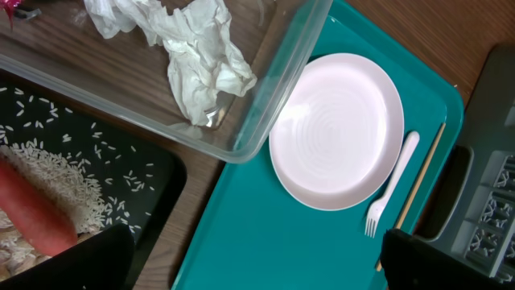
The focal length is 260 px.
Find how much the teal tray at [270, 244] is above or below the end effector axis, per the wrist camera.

Down by 0.183m.

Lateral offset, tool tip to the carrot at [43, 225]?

Left by 0.187m.

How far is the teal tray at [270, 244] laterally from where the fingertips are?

Right by 0.016m.

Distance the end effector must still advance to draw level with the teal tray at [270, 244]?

About 0.169m.

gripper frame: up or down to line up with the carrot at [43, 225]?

Down.

